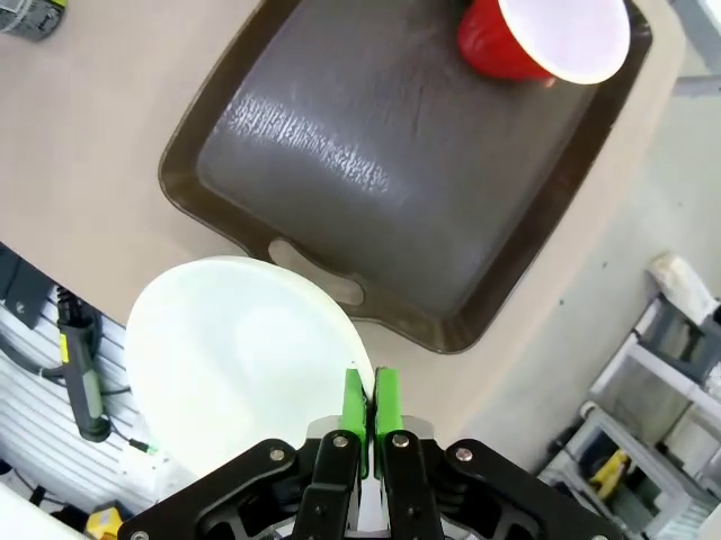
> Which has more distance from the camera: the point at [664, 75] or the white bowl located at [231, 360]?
point at [664, 75]
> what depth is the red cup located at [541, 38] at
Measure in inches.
7
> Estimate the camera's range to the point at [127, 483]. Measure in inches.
21
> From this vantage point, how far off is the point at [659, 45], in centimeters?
30
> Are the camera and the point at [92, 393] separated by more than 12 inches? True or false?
true
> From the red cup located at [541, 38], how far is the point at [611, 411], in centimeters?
197
